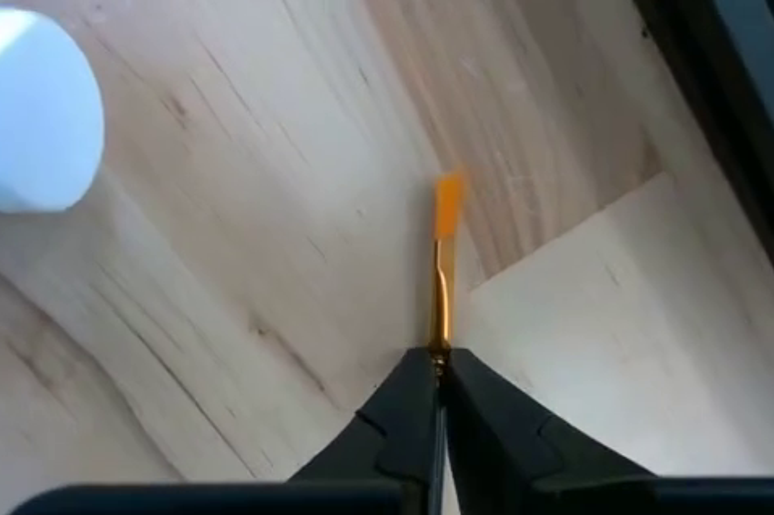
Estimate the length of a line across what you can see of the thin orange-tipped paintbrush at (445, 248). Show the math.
True size ≈ 3.4 cm
Edge pixels: (439, 347), (450, 173)
Size in the image = √((450 − 439)² + (347 − 173)²) = 174 px
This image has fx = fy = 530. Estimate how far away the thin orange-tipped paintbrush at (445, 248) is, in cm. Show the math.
Distance from the camera = focal length × true size ÷ size in the image = 530 × 3.4 ÷ 174 = 10.4 cm
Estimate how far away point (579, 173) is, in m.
0.10
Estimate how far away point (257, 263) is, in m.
0.10
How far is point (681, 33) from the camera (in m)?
0.09
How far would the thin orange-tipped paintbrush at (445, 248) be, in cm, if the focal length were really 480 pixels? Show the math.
Distance from the camera = focal length × true size ÷ size in the image = 480 × 3.4 ÷ 174 = 9.4 cm
